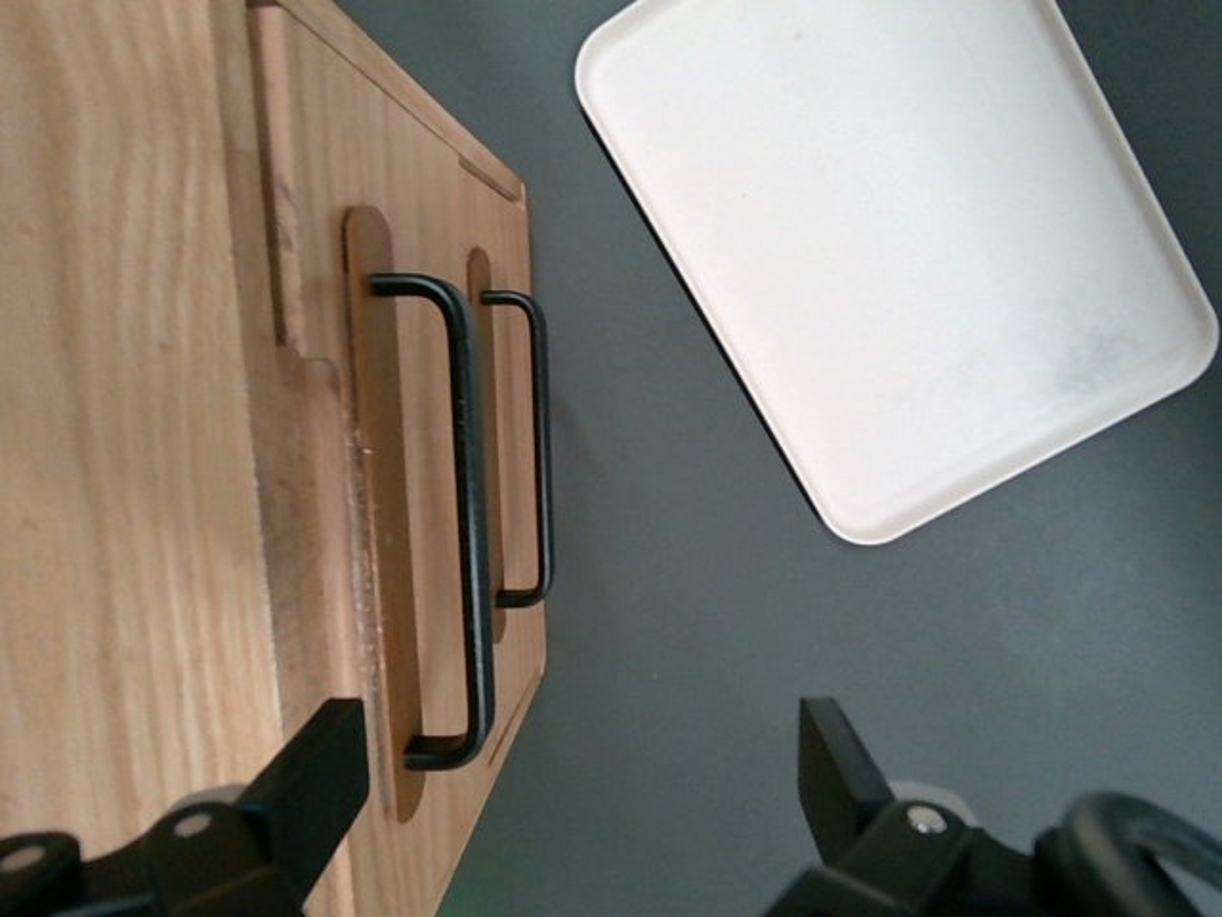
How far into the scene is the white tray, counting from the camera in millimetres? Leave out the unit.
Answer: 467
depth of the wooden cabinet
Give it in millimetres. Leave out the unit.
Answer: 186
